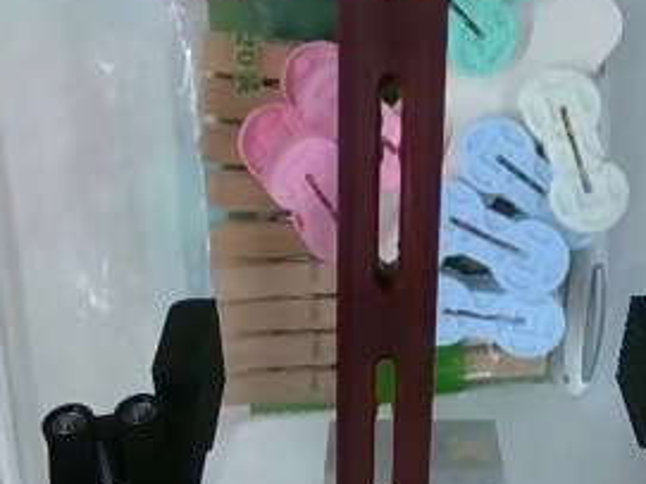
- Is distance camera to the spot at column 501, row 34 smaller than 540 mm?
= yes
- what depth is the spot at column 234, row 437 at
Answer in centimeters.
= 35.5
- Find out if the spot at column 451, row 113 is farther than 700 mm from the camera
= no
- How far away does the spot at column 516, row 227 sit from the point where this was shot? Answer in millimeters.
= 309
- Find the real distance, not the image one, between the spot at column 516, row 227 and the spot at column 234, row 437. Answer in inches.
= 5.2
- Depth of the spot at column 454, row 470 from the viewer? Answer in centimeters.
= 32.7
